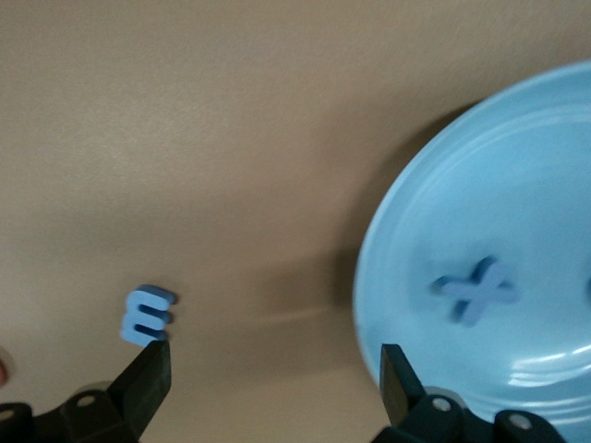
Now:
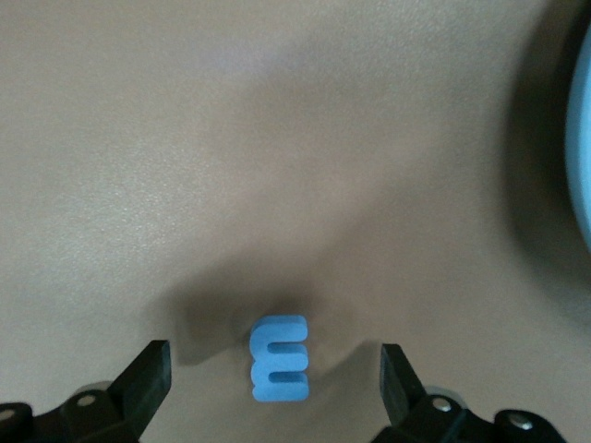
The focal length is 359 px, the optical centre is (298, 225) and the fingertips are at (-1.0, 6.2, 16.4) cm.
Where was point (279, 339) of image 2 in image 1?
[147, 304]
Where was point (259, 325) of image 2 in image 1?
[137, 289]
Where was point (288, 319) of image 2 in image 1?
[158, 293]
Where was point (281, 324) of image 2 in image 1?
[152, 294]
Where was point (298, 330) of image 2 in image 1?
[161, 303]
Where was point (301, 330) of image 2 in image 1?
[163, 303]
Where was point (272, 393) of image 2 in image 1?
[132, 338]
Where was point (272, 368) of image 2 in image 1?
[138, 321]
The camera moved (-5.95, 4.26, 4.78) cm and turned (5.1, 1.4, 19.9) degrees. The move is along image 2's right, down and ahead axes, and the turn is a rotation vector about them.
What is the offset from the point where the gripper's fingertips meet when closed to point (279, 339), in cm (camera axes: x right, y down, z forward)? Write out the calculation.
Same point in image 1: (147, 304)
Lens distortion: small
Without the rotation = (147, 304) rotated by (-5.1, -1.4, -19.9) degrees = (175, 389)
Disparity in x = 175 - 279 = -104 px
Pixels from centre = 175 - 298 = -123 px
Depth = (focal length × move right - pixels from centre × move ahead) / disparity = (359 × (-5.95) - (-123) × 4.78) / (-104) = (-2136.05 - (-587.94)) / (-104) = -1548.11 / (-104) = 14.9 cm
Right of the camera = (x - centre x) × depth / focal length = (279 - 298) × 14.9 / 359 = -0.8 cm
Down from the camera = (y - centre y) × depth / focal length = (339 - 225) × 14.9 / 359 = 4.7 cm
From the fingertips = (right, down, depth) - fingertips = (-0.8, 4.7, 14.9) - (-1.0, 6.2, 16.4) = (0.2, -1.5, -1.5) cm
Between the fingers? maybe
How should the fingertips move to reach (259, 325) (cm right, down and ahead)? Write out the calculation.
Same point in image 1: (137, 289)
Lens distortion: small
Without the rotation = (137, 289) rotated by (-5.1, -1.4, -19.9) degrees = (160, 378)
Disparity in x = 160 - 259 = -99 px
Pixels from centre = 160 - 298 = -138 px
Depth = (focal length × move right - pixels from centre × move ahead) / disparity = (359 × (-5.95) - (-138) × 4.78) / (-99) = (-2136.05 - (-659.64)) / (-99) = -1476.41 / (-99) = 14.9 cm
Right of the camera = (x - centre x) × depth / focal length = (259 - 298) × 14.9 / 359 = -1.6 cm
Down from the camera = (y - centre y) × depth / focal length = (325 - 225) × 14.9 / 359 = 4.2 cm
From the fingertips = (right, down, depth) - fingertips = (-1.6, 4.2, 14.9) - (-1.0, 6.2, 16.4) = (-0.6, -2.0, -1.5) cm
Between the fingers? no
